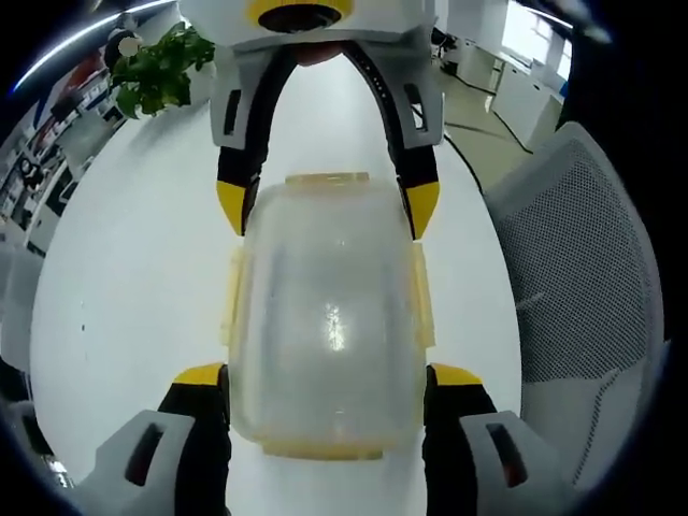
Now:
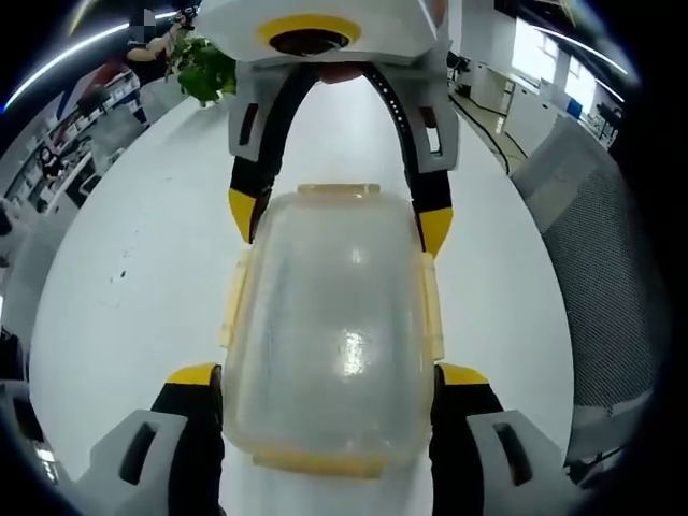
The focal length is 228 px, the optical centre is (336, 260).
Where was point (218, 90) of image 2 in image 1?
[162, 100]
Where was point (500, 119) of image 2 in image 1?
[488, 98]
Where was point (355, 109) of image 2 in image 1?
[294, 111]
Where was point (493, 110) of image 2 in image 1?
[481, 88]
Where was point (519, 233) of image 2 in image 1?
[477, 291]
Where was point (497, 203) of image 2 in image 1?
[453, 246]
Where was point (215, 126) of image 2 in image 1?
[157, 145]
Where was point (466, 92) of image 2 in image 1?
[452, 70]
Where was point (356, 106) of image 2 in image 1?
[297, 107]
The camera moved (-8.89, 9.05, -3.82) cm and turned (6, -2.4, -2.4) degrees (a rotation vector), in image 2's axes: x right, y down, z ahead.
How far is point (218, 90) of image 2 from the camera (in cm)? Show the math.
Match in image 1: (162, 100)
Lens distortion: too large to triangulate
Depth ≈ 45.3 cm
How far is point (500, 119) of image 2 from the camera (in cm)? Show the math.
Match in image 1: (488, 98)
Lens distortion: too large to triangulate
Depth ≈ 210.0 cm
